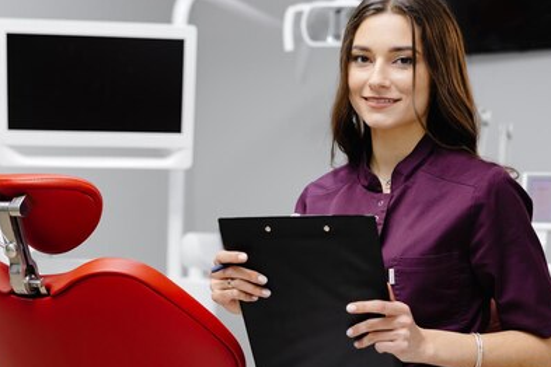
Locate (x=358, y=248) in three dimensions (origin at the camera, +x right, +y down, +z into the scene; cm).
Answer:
(11, 9, 107)

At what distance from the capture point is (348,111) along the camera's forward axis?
1.53 meters

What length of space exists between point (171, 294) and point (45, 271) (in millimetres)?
1185

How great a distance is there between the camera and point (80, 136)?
2.37 meters

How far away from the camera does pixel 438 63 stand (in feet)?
4.49

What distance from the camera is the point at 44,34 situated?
233 centimetres

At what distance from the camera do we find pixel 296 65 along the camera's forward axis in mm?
3828

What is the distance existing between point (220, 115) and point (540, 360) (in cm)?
290

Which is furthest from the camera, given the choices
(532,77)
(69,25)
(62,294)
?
(532,77)

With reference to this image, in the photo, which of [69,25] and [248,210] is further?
[248,210]

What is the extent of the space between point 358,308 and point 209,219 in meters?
2.97

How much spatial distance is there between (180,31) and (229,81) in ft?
5.16

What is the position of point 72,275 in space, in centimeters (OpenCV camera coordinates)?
(-27, 12, 104)

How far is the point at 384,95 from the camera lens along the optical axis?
1.38 metres

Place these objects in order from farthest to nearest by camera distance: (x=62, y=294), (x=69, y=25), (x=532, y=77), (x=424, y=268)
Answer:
(x=532, y=77), (x=69, y=25), (x=424, y=268), (x=62, y=294)

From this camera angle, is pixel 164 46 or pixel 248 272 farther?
pixel 164 46

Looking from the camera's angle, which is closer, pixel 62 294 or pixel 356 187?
pixel 62 294

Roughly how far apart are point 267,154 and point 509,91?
118 cm

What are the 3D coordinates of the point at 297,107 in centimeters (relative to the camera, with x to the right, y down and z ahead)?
(11, -37, 383)

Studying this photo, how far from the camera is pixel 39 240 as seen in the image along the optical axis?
1.11 meters

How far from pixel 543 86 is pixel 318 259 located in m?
2.57

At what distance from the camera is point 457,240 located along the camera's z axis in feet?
4.26

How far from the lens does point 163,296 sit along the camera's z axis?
3.35ft
